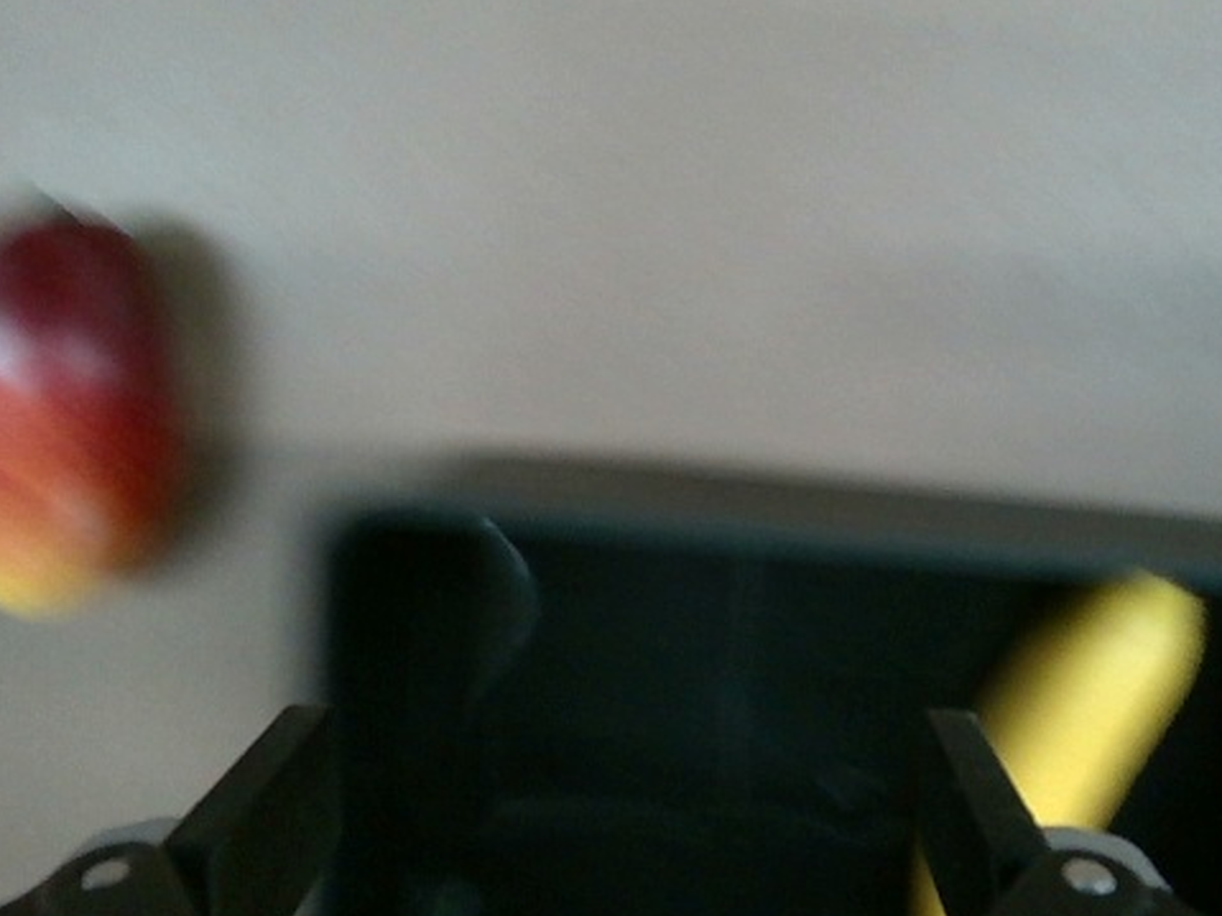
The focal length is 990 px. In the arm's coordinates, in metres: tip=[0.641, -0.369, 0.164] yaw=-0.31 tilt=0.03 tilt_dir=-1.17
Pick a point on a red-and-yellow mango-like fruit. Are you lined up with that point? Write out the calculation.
Red-and-yellow mango-like fruit: pixel (47, 389)
Where the gripper would land: (651, 520)
Gap right in the image ≈ -0.160 m
Gap up in the image ≈ 0.055 m
Image right, in the arm's axes = (cos(yaw), sin(yaw)) = (cos(-0.31), sin(-0.31)) = (0.952, -0.305)
Image up, in the arm's axes = (-sin(yaw), cos(yaw)) = (0.305, 0.952)
Move = gap right × image right + gap up × image up = -0.160 × (0.952, -0.305) + 0.055 × (0.305, 0.952) = (-0.136, 0.101) m
New position = tip + move = (0.641, -0.369) + (-0.136, 0.101) = (0.505, -0.268) m
Distance to move = √((-0.136)² + 0.101²) = 0.169 m
Lined up (within 0.02 m)? 0.169 ≥ 0.02, so no
